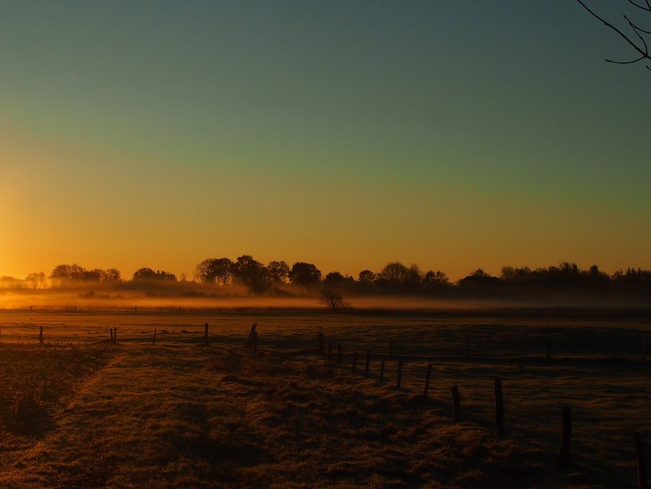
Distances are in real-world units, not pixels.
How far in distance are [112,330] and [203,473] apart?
130ft

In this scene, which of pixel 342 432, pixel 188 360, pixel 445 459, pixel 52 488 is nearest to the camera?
pixel 52 488

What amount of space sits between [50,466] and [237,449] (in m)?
4.75

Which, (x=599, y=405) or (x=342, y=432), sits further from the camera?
(x=599, y=405)

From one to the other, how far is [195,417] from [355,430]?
216 inches

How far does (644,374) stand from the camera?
122 feet

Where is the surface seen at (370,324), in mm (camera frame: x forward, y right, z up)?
(71710, 5250, -9366)

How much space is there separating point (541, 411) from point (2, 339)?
44072 mm

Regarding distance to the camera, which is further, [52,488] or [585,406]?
[585,406]

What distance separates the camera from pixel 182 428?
1879 cm

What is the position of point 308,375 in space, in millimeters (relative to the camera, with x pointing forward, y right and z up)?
(31465, -857, -6752)

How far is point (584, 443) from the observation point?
18.5 m

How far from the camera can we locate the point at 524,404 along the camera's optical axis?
24.9m

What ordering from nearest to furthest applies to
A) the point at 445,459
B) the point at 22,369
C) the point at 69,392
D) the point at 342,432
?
the point at 445,459 < the point at 342,432 < the point at 69,392 < the point at 22,369

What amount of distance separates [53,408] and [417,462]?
13.2 metres

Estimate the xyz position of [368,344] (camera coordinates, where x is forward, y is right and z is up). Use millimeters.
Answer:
(52109, 3630, -8530)

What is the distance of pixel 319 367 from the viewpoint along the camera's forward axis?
3328cm

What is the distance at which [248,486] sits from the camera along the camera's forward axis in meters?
14.0

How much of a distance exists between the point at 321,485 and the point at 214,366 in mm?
20798

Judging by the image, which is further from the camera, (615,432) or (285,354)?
(285,354)

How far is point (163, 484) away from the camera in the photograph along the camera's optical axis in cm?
1375

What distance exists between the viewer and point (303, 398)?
24.4 m

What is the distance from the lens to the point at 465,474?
15257mm
